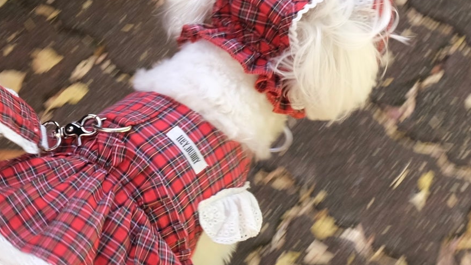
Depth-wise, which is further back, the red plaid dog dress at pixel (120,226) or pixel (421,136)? pixel (421,136)
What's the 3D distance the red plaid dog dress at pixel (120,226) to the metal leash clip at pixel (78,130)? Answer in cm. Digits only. 7.8
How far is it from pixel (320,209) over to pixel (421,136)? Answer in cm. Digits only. 11.8
